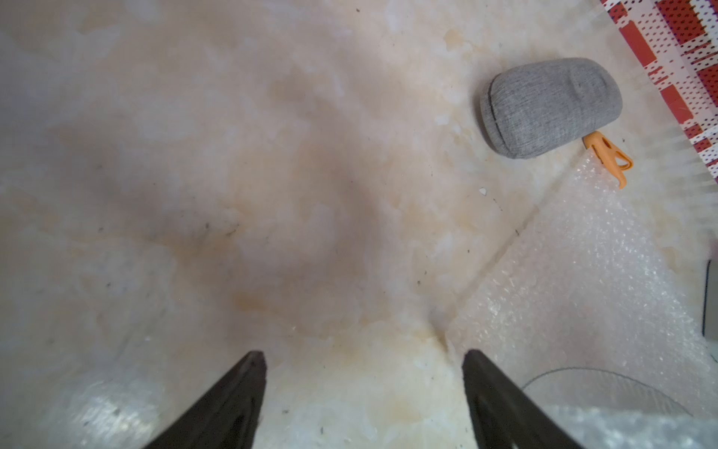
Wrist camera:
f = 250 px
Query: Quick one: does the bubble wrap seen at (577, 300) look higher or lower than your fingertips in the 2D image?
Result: higher
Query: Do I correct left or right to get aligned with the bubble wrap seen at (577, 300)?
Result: right
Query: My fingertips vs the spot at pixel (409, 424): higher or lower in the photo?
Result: higher
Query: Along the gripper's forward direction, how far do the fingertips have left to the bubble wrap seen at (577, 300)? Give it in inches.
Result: 3.8
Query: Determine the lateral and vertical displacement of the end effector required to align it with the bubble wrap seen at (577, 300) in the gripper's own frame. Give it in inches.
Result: right by 7.1, down by 2.4
